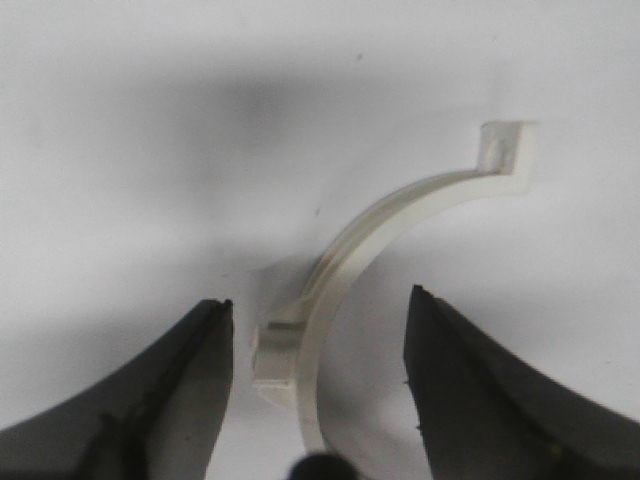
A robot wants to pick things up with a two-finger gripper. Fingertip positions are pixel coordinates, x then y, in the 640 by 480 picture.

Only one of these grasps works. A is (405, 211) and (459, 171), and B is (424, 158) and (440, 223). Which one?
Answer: B

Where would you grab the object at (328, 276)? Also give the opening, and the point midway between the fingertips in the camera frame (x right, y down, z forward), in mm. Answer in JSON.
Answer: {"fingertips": [[325, 205], [397, 265]], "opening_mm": 31, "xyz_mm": [13, 6, 154]}

